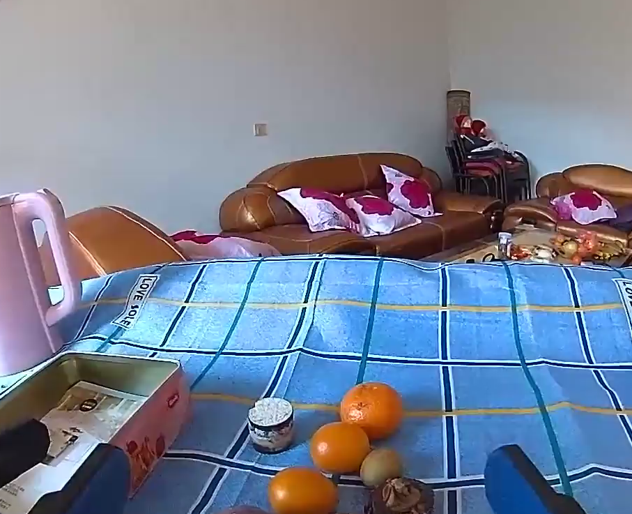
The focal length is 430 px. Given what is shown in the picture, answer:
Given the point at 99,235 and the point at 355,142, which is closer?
the point at 99,235

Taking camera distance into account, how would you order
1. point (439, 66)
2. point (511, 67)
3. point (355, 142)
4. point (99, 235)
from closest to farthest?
point (99, 235) < point (355, 142) < point (511, 67) < point (439, 66)

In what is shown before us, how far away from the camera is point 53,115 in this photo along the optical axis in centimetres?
197.1

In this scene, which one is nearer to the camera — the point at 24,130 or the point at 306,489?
the point at 306,489

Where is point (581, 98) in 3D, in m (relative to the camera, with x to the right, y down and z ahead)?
(2.494, -1.608, 3.318)

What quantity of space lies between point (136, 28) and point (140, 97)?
0.470 m

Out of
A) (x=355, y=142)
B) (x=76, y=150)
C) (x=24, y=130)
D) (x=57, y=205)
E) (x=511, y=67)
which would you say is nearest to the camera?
(x=57, y=205)

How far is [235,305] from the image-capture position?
0.500m

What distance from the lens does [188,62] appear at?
2.476 meters

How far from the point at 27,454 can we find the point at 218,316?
0.376m

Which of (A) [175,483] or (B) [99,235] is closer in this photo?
(A) [175,483]

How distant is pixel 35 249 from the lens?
1.501 ft

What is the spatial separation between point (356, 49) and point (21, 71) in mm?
2604

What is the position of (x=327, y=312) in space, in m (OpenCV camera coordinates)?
(0.013, 0.060, 0.459)

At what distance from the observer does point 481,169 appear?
372.7 cm

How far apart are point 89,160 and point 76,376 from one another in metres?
2.177

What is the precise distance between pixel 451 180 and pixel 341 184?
1.743 metres

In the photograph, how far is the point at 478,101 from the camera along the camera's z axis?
4127 mm

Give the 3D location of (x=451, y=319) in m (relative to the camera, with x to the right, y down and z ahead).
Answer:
(0.143, 0.063, 0.433)

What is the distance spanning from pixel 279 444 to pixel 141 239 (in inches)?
44.84

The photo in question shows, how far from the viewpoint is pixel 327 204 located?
2478 millimetres

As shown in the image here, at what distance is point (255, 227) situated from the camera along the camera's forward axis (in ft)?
8.271

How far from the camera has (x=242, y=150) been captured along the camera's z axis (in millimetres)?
2827
